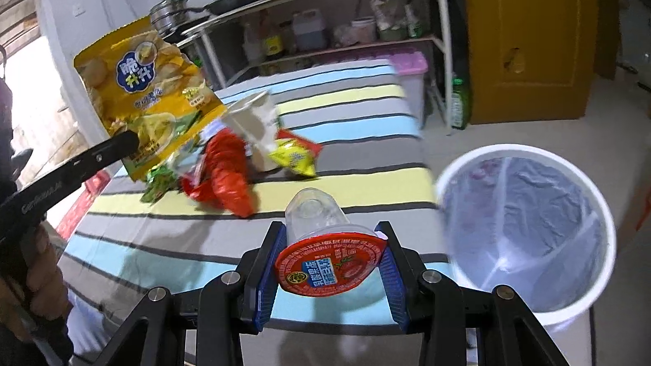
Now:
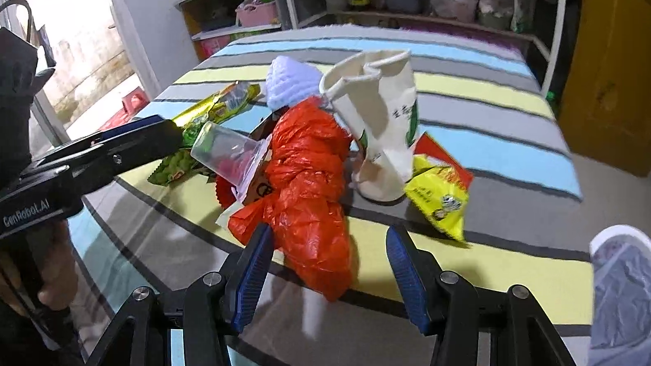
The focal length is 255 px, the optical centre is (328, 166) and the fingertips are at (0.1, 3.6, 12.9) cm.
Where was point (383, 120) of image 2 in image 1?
[261, 130]
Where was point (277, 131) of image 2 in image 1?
[208, 148]
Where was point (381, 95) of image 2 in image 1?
[257, 116]
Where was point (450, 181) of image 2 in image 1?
[294, 146]
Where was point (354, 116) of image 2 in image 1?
[242, 131]
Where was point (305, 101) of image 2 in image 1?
[221, 130]
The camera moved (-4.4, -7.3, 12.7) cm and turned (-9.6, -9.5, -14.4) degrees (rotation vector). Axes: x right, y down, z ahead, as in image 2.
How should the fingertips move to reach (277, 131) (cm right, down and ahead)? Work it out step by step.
Same point in image 1: (208, 148)
Lens distortion: too large to triangulate
Estimated depth ≈ 14.3 cm
Right of the camera = (x - centre x) * depth / focal length = (277 - 328) * 14.3 / 255 = -2.9 cm
Down from the camera = (y - centre y) * depth / focal length = (131 - 166) * 14.3 / 255 = -2.0 cm
From the fingertips = (right, down, depth) - fingertips = (-2.9, -2.0, 14.3) - (0.1, 3.6, 12.9) = (-3.0, -5.6, 1.4) cm
If I closed now, would that point be between the fingertips? no
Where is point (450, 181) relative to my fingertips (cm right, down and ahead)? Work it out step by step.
Same point in image 1: (294, 146)
Lens distortion: too large to triangulate
Estimated depth ≈ 12.3 cm
Right of the camera ≈ 6.4 cm
Down from the camera ≈ 0.8 cm
From the fingertips = (right, down, depth) - fingertips = (6.4, 0.8, 12.3) - (0.1, 3.6, 12.9) = (6.3, -2.8, -0.6) cm
If I closed now, would that point be between the fingertips? no
